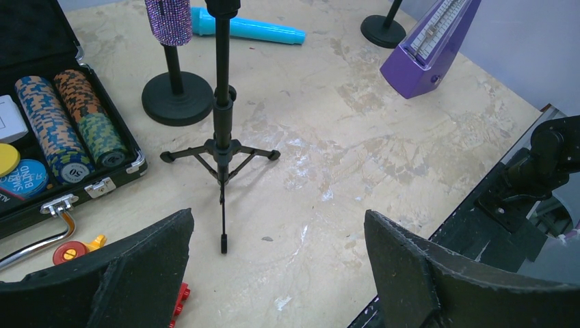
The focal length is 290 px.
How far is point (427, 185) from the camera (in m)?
0.48
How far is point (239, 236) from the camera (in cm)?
37.8
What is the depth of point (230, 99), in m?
0.28
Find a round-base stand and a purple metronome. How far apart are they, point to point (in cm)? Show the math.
Round-base stand: at (174, 109), depth ≈ 44.5 cm
Purple metronome: at (416, 66), depth ≈ 54.5 cm
Offset in the image plane ≈ 42.2 cm
Depth offset = 54.5 − 44.5 = 10.0 cm
Straight-line distance = √(offset in the image plane² + depth offset²) = √(42.2² + 10.0²) = 43.4 cm
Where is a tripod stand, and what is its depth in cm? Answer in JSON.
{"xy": [222, 147], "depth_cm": 32.3}
